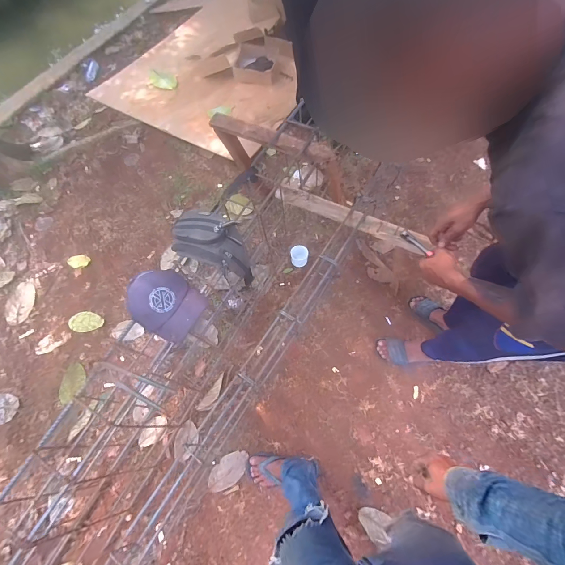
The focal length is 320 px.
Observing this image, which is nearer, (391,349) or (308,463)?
(308,463)

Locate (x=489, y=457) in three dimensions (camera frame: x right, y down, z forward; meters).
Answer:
(0.745, 0.630, 1.157)

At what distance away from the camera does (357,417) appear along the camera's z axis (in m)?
1.216

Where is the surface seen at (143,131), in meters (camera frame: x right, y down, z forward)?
(-0.800, -0.876, 1.846)

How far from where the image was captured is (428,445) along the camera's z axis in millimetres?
1174

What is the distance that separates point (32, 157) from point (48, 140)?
38.8cm

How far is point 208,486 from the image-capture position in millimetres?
1126

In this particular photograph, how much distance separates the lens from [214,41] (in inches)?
84.25

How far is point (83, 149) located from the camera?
6.097ft

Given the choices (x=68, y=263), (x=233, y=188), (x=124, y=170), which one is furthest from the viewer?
(x=124, y=170)

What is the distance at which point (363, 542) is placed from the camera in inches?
41.32

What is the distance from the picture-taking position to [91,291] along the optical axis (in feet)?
4.810

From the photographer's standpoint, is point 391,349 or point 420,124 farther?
point 420,124

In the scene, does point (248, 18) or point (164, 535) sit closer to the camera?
point (164, 535)

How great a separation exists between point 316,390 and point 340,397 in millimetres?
96

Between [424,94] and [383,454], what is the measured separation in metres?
1.634

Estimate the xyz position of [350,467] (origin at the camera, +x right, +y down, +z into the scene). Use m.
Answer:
(0.242, 0.658, 1.152)

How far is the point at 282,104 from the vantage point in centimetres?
190.3

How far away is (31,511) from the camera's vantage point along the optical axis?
110.6 centimetres

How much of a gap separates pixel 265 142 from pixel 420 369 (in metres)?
1.053

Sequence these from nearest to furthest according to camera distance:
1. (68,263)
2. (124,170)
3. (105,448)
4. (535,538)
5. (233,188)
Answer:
1. (535,538)
2. (233,188)
3. (105,448)
4. (68,263)
5. (124,170)

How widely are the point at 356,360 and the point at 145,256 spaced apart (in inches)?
42.56

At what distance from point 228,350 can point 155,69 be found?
6.208 feet
